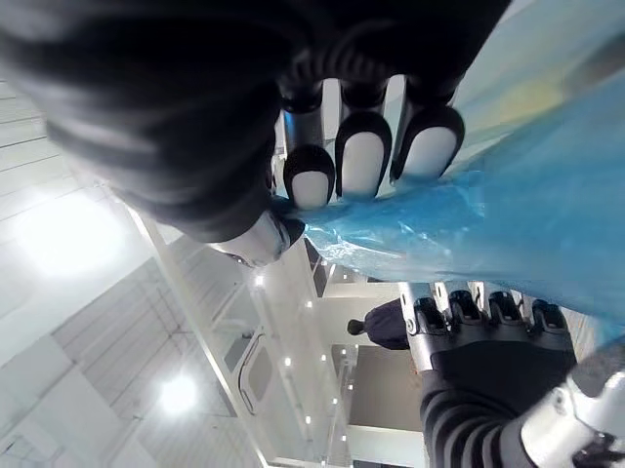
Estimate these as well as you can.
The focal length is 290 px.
[request] Pixel (550, 193) and pixel (218, 171): distance, in inches? Round it. Just the number.
[reply] 4
[request] Can you tell how far pixel (451, 189) is from the camera, in inches? Round it. Just the number.
[reply] 4
[request] How far away does pixel (550, 193) sit from the point where this was shot, in inches? Round it. Just the number.
[reply] 3
[request] What's the z-distance of pixel (218, 171) from the camera, in inches? Round it. Just the number.
[reply] 2
[request] Pixel (312, 222) vs pixel (516, 152), which is nearer the lens?
[reply] pixel (516, 152)
